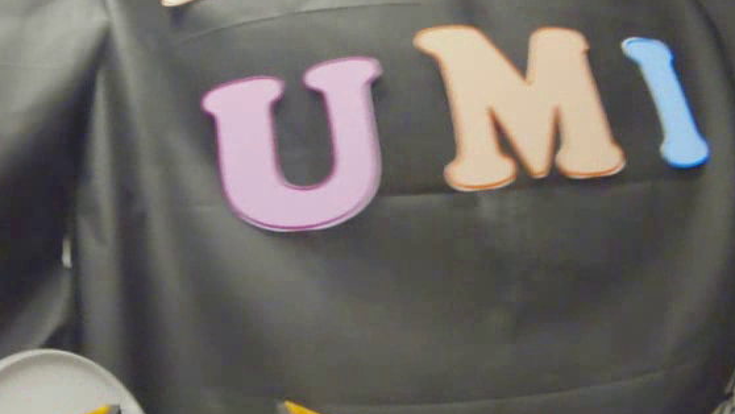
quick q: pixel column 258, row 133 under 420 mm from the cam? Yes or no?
no

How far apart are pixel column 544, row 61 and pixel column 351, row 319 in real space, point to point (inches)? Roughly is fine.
about 25 in

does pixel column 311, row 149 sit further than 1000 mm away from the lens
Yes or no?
no

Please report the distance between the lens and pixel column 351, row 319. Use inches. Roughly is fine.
about 23 in

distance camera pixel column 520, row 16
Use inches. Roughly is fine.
about 29 in

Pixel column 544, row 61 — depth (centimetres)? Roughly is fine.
about 71 cm

